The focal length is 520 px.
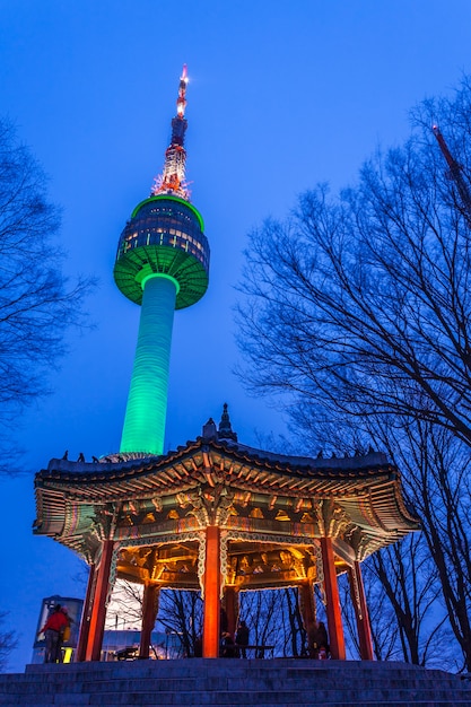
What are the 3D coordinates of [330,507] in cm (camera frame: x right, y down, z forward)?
(257, 417, 1412)

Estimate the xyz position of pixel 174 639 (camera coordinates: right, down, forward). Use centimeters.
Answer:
(-413, 1938, 3534)

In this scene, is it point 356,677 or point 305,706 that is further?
point 356,677

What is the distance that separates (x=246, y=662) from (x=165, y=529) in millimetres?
4358

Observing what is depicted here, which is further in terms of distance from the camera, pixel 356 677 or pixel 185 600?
pixel 185 600

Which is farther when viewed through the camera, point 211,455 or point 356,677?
point 211,455

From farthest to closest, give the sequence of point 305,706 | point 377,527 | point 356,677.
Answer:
point 377,527
point 356,677
point 305,706

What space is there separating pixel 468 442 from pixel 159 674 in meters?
6.95

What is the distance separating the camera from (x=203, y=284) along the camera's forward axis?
58.2 metres

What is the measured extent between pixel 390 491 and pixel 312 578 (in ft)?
17.2

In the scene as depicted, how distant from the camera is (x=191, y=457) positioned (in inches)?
489

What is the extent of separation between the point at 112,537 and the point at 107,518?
0.51 metres

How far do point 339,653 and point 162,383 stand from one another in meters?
33.3

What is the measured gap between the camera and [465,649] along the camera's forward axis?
620 inches

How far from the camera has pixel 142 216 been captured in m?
56.4

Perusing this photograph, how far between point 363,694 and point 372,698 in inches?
6.3

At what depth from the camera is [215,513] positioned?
13070mm

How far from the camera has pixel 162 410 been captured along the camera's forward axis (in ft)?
143

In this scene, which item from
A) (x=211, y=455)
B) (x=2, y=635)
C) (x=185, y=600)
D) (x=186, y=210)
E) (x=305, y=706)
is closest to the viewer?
(x=305, y=706)

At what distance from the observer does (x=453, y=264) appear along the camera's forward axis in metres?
8.98

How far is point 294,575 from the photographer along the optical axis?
56.4 feet

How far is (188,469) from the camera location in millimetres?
12914

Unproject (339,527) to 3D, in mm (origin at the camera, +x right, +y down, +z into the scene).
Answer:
(2853, 4792, 14336)
